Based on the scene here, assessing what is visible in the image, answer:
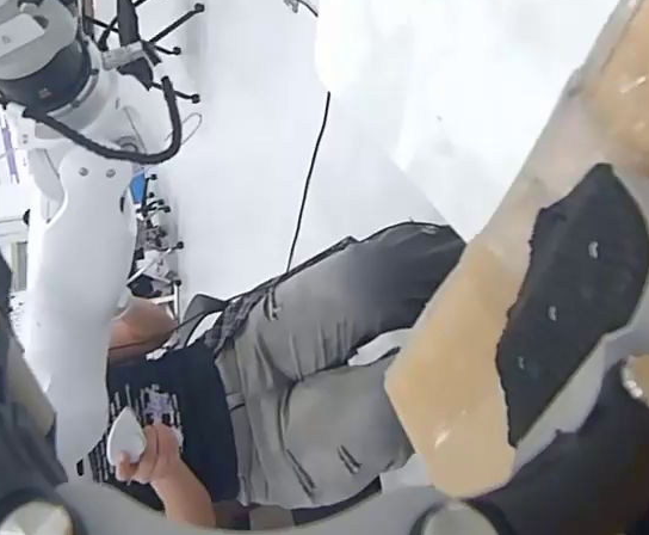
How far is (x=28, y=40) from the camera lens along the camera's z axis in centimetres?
29.2

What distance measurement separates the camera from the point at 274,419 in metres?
1.022

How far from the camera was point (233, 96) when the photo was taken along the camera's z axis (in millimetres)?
2817

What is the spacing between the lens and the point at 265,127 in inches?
99.33

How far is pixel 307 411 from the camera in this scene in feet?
3.238

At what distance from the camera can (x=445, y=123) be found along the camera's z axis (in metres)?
0.401

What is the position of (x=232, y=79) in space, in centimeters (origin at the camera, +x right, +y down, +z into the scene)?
(-49.3, -94.1, 277.7)

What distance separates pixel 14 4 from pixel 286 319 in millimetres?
771

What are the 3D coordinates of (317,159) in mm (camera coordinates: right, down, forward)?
(-43, -403, 2161)

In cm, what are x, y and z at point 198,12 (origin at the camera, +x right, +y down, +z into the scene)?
(-75.2, -145.7, 307.0)

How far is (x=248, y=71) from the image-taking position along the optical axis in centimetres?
255.3

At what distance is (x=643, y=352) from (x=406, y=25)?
380mm

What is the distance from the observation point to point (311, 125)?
2.105 metres

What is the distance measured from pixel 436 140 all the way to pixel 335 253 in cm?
58.9

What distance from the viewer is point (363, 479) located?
97.7cm
